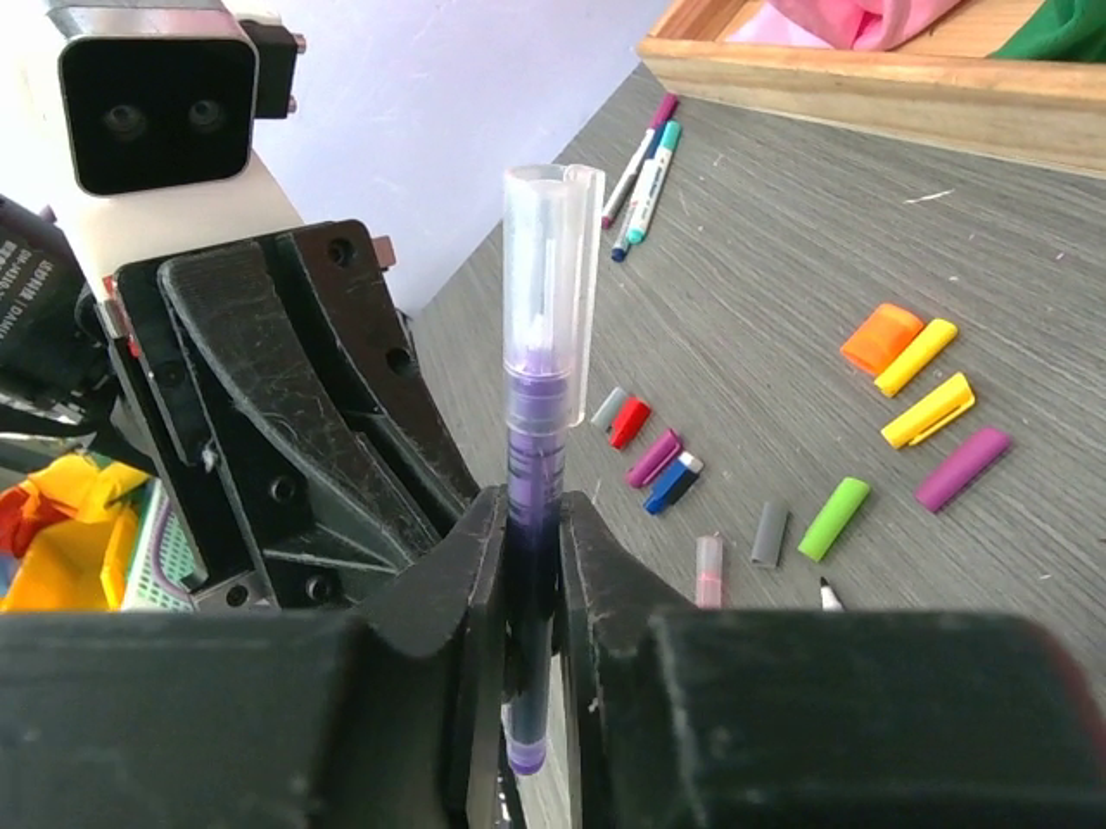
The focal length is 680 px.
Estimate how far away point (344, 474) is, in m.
0.151
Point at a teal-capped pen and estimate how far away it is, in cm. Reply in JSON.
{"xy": [654, 171], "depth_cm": 55.3}
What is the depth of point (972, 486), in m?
0.279
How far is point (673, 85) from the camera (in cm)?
59.2
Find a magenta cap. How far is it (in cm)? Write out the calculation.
Location: (985, 448)
Opposite edges: (921, 503), (1001, 432)
Size in the image = √((1001 − 921)² + (503 − 432)²) = 107 px
Real size ≈ 4.2 cm
Depth = focal length × real size ÷ size in the image = 680 × 4.2 ÷ 107 = 26.7 cm
